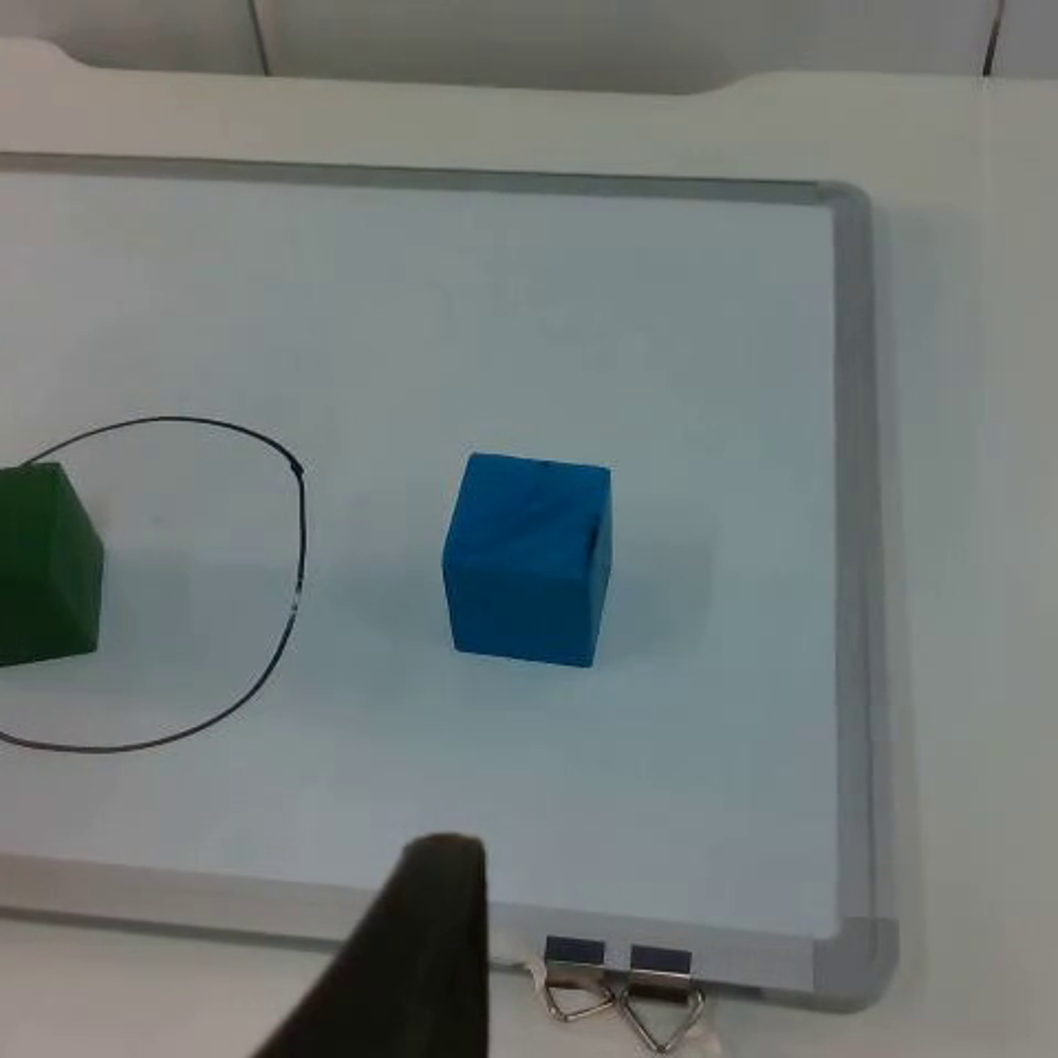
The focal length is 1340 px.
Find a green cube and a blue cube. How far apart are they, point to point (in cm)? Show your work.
Green cube: at (3, 565), depth ≈ 43.9 cm
Blue cube: at (530, 558), depth ≈ 42.7 cm
Difference across the image ≈ 17.1 cm
Depth difference = 43.9 − 42.7 = 1.2 cm
Distance = √(difference across the image² + depth difference²) = √(17.1² + 1.2²) = 17.1 cm
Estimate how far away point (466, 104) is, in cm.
70.3
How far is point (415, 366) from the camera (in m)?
0.566
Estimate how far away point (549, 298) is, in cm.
59.0
